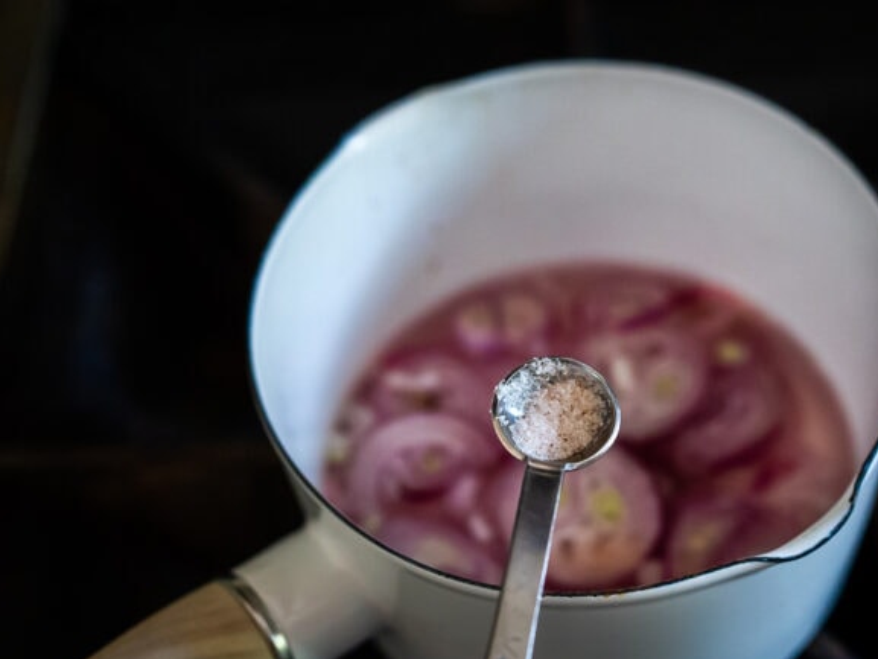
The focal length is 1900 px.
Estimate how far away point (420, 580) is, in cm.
44.7
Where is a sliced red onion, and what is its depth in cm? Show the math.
Pixel: (594, 521)
Opposite edges: (496, 521), (661, 519)
Size in the image = sqrt((661 - 496)^2 + (521 - 519)^2) = 165 px
True size: about 4.8 cm
Depth = focal length * true size / size in the image = 1900 * 4.8 / 165 = 55.3 cm
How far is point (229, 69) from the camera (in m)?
0.704
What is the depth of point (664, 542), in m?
0.558
